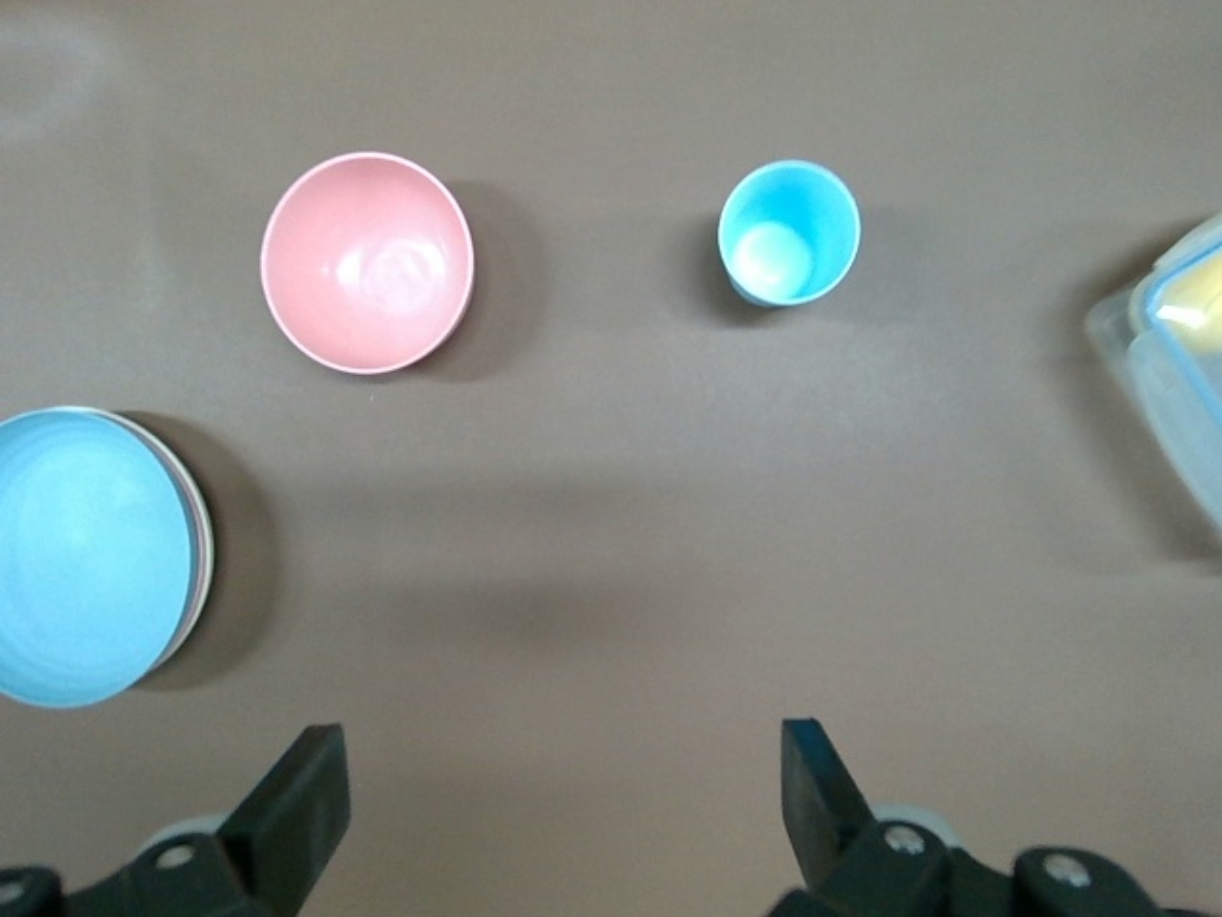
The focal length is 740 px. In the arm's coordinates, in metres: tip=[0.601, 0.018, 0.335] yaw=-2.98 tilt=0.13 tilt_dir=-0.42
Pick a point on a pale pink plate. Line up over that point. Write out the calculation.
Pale pink plate: at (367, 266)
Where the gripper would land: (649, 527)
Offset right in the picture ≈ -0.185 m
Offset up in the picture ≈ 0.178 m
Picture right, in the arm's axes = (cos(yaw), sin(yaw)) = (cos(-2.98), sin(-2.98)) = (-0.987, -0.161)
Picture up, in the arm's axes = (-sin(yaw), cos(yaw)) = (0.161, -0.987)
Move = offset right × picture right + offset up × picture up = -0.185 × (-0.987, -0.161) + 0.178 × (0.161, -0.987) = (0.211, -0.146) m
New position = tip + move = (0.601, 0.018) + (0.211, -0.146) = (0.812, -0.128) m
Distance to move = √(0.211² + (-0.146)²) = 0.257 m
Already lined up (within 0.02 m)? 0.257 ≥ 0.02, so no
